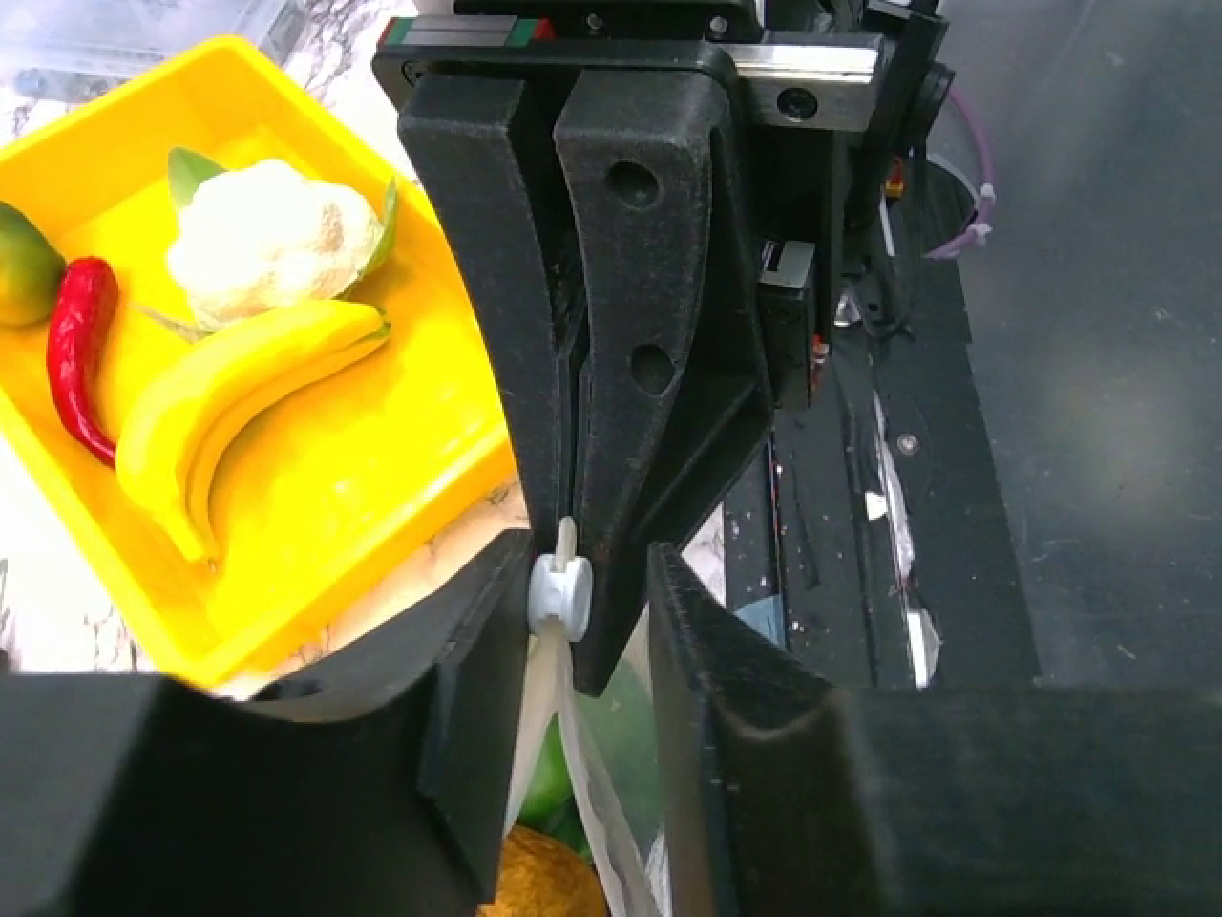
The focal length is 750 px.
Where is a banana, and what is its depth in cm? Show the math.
Pixel: (230, 402)
Edge pixels: (150, 517), (313, 300)
Size in pixels = √((313 - 150)² + (517 - 300)²) = 271 px
True size ≈ 13.5 cm
Depth = focal length × true size / size in pixels = 750 × 13.5 / 271 = 37.4 cm
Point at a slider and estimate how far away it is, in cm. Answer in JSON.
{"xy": [554, 595], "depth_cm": 14.5}
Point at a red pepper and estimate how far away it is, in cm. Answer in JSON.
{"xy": [77, 354], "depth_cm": 42.5}
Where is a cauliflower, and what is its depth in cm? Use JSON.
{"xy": [268, 230], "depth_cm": 39.3}
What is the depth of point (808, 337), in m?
0.15
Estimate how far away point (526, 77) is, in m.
0.11
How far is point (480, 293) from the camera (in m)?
0.13
